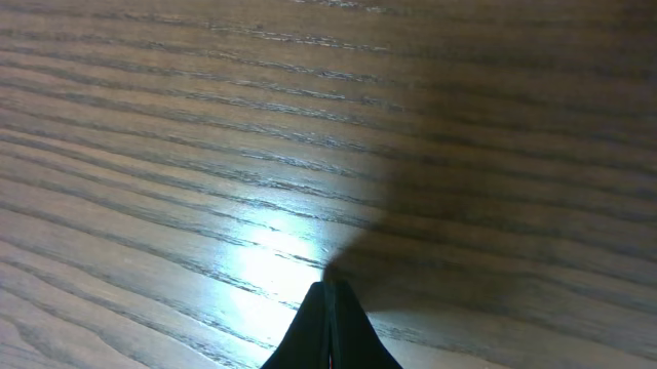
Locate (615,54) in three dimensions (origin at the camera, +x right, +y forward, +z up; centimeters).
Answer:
(6.1, 6.9, 2.7)

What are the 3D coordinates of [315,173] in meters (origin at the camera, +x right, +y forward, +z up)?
(-0.003, 0.091, 0.002)

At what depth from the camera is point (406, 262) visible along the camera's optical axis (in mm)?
90

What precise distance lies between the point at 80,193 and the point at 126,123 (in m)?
0.03

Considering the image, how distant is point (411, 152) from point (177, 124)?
67 mm

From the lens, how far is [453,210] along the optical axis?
0.08m

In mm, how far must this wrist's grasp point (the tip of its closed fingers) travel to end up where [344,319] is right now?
25

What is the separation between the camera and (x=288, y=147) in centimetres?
9.1

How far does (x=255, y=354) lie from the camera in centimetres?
10.9

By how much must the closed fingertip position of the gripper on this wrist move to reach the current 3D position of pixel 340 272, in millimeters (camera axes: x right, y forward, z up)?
(4, 1, 9)

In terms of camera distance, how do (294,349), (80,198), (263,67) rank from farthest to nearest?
(80,198)
(263,67)
(294,349)

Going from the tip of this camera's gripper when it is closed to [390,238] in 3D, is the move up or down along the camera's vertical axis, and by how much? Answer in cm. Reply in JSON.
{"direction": "up", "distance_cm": 2.0}

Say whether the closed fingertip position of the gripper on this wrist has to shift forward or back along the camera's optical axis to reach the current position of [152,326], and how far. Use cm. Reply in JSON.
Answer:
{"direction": "forward", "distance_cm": 2.3}

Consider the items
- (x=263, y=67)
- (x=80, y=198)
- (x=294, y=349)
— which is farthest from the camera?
(x=80, y=198)

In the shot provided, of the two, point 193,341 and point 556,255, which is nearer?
point 556,255

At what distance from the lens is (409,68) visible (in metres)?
0.08

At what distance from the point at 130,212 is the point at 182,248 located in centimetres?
2.1

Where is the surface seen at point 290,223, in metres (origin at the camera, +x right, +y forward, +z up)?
(-0.010, 0.096, -0.012)

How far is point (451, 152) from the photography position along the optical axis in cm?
8.1

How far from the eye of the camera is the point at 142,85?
0.321 ft

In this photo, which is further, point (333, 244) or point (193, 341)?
point (193, 341)

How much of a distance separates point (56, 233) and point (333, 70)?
0.12 metres

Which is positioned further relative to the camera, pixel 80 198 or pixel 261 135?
pixel 80 198

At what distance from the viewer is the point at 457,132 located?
80mm

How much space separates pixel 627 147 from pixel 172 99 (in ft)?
0.37

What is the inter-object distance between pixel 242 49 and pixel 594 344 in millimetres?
117

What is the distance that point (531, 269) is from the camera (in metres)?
0.08
